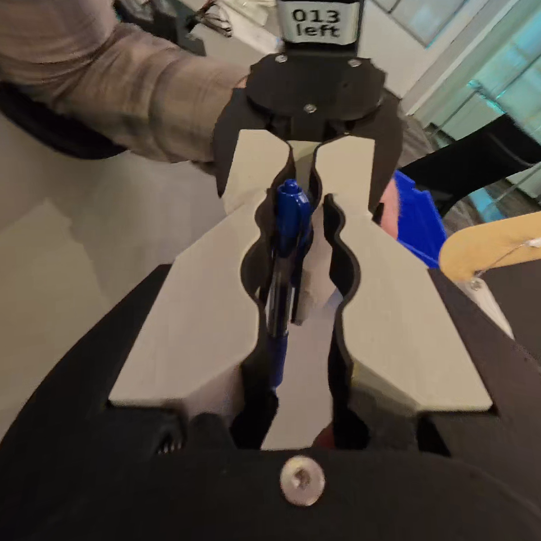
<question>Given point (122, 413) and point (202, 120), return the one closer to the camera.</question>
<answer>Point (122, 413)</answer>
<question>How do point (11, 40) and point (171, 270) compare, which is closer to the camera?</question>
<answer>Point (171, 270)</answer>
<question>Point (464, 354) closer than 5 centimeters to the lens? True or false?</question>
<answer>False</answer>
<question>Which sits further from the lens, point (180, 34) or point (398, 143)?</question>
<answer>Point (180, 34)</answer>
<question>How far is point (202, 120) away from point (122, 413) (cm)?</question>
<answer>28.9 centimeters</answer>
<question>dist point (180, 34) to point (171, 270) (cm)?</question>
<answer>85.3 centimeters</answer>
